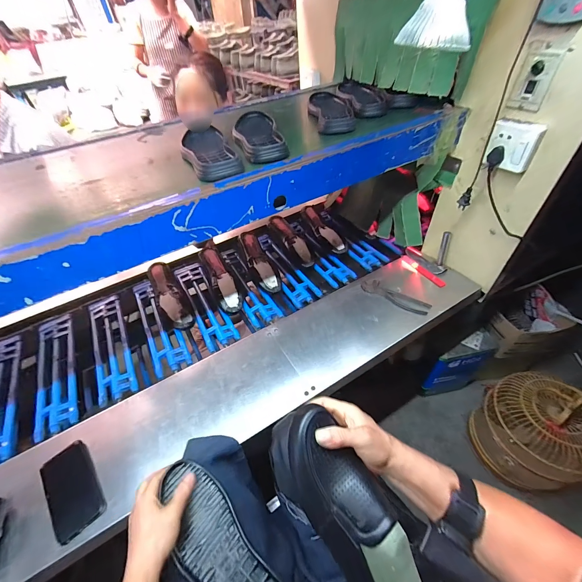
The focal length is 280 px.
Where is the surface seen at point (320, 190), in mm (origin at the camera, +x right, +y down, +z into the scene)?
(60, -205, 571)

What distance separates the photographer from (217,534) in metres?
0.425

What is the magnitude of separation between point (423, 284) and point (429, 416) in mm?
750

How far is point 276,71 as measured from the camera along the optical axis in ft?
4.609

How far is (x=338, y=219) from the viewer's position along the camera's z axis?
1.215m

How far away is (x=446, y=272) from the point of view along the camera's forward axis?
3.042 ft

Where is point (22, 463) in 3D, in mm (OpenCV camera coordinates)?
(-536, 345, 563)

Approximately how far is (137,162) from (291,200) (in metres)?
0.351

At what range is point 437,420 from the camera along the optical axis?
133.2 centimetres

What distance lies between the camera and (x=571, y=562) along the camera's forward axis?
28.8 cm

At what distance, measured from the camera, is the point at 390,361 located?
1.444 meters

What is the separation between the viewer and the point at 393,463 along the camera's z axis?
1.216 feet

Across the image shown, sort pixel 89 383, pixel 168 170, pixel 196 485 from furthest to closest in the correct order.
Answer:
pixel 89 383
pixel 168 170
pixel 196 485

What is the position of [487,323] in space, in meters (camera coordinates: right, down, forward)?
(0.868, 0.142, 1.245)

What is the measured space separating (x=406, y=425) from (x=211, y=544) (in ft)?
3.758

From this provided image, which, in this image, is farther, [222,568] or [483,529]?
[222,568]

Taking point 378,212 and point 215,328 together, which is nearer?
point 215,328

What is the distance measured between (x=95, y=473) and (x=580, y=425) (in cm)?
140.7

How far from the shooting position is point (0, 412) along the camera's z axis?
0.711 m

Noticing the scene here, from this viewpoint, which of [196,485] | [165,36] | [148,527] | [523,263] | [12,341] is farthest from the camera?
[165,36]

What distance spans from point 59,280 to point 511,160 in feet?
2.904

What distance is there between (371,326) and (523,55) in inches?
25.05

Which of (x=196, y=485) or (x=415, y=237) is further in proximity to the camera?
(x=415, y=237)
